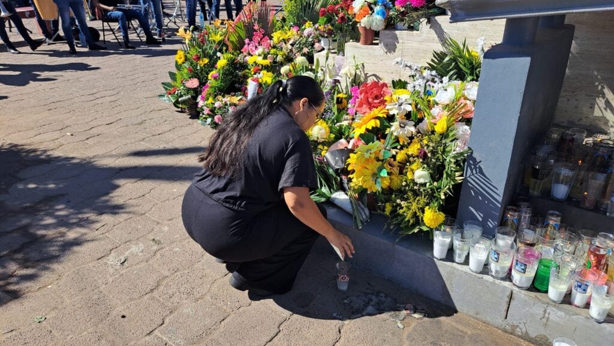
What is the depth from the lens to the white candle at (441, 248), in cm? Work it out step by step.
Opposite edges: (442, 240), (442, 259)
True size parallel to the image plane ≈ 10.2 cm
Size in pixels = 259 - 240 = 19 px
Focal length ≈ 460 px
Depth = focal length * true size / size in pixels = 460 * 10.2 / 19 = 246.9 cm
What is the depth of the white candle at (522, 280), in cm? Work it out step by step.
Opposite edges: (510, 277), (534, 277)
True size parallel to the image plane ≈ 11.1 cm
Size in pixels = 534 - 510 = 24 px
Depth = focal length * true size / size in pixels = 460 * 11.1 / 24 = 212.8 cm
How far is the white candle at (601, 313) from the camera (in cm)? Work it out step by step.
Opposite edges: (588, 310), (611, 310)
True size parallel to the image plane ≈ 9.7 cm
Size in pixels = 611 - 588 = 23 px
Depth = focal length * true size / size in pixels = 460 * 9.7 / 23 = 194.0 cm
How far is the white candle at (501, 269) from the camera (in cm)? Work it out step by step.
Opposite edges: (488, 267), (510, 267)
True size parallel to the image plane ≈ 10.6 cm
Size in pixels = 510 - 488 = 22 px
Depth = focal length * true size / size in pixels = 460 * 10.6 / 22 = 221.6 cm
